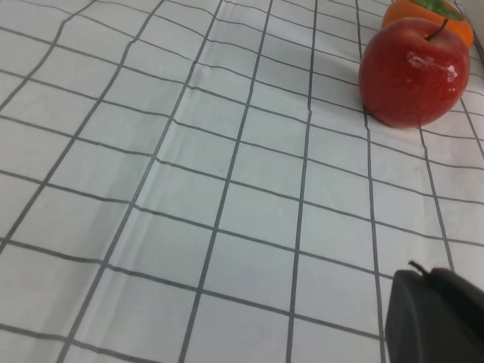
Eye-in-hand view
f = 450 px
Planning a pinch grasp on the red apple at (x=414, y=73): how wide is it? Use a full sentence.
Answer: The real width of the red apple at (x=414, y=73) is roughly 3.0 inches.
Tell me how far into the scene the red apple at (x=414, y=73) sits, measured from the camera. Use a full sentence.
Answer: The camera is separated from the red apple at (x=414, y=73) by 12.6 inches.
